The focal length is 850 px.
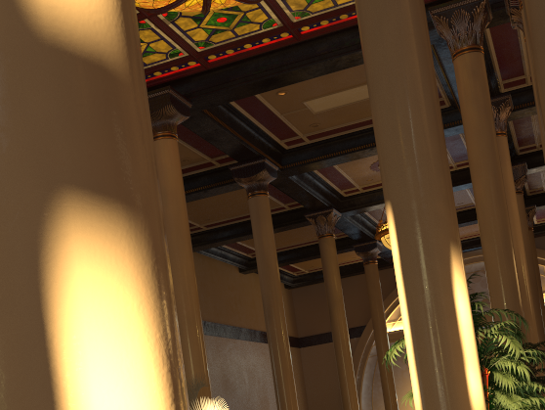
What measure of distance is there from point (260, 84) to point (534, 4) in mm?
7497

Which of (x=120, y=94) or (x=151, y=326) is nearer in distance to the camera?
(x=151, y=326)

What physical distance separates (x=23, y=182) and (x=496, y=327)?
397 centimetres

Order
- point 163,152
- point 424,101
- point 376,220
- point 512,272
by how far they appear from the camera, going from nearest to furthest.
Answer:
point 424,101 → point 512,272 → point 163,152 → point 376,220

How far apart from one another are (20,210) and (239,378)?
21343 millimetres

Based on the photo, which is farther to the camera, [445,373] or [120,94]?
[445,373]

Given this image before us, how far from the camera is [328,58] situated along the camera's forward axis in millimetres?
11237

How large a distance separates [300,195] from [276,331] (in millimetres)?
3796

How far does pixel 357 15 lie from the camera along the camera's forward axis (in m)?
4.67

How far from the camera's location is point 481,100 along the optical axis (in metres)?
10.0

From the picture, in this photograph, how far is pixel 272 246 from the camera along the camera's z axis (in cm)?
1431

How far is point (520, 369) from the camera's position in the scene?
16.0 feet

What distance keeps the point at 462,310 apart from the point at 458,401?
1.48ft

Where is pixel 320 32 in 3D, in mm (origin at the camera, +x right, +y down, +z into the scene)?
(567, -2054, 11070)

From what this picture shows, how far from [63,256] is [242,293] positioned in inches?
889

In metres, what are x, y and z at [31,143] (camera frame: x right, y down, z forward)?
(-0.26, -0.06, 0.94)

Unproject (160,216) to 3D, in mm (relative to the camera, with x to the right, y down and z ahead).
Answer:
(-138, 16, 1070)

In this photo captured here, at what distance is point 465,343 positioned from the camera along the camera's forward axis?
4.08 meters

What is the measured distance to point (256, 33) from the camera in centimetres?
1093

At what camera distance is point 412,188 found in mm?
4272

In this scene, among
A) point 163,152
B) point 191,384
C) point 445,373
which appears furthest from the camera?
point 163,152

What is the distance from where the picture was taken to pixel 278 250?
22936mm

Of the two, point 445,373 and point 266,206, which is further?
point 266,206
